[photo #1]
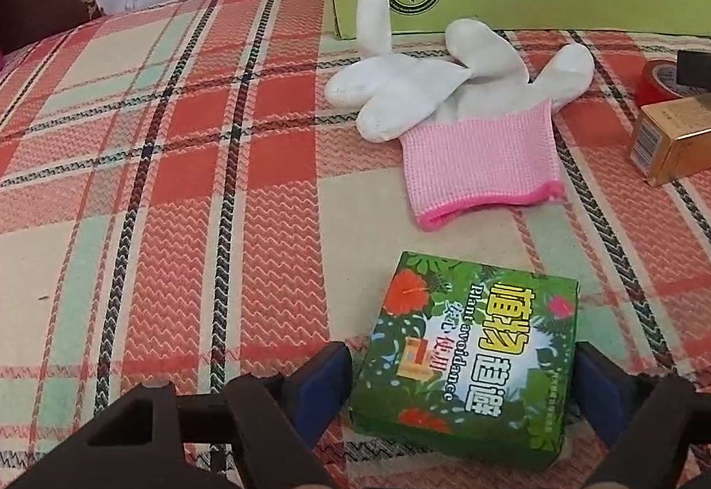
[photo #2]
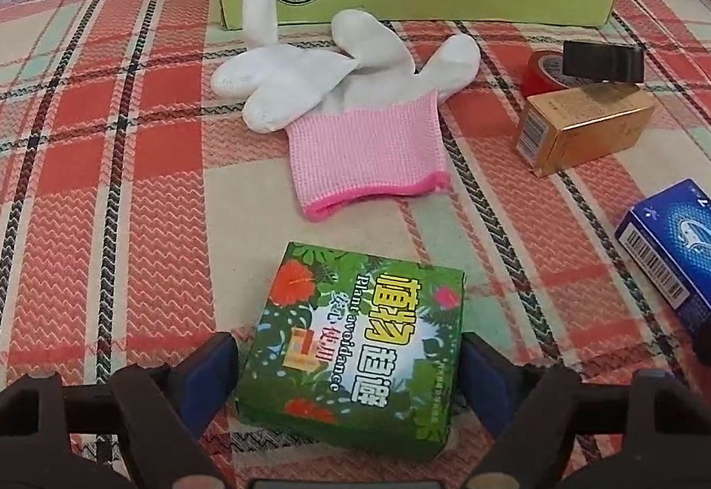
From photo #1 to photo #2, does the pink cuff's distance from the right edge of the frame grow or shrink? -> grow
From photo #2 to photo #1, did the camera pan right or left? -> left
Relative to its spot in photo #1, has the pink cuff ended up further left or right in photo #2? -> left
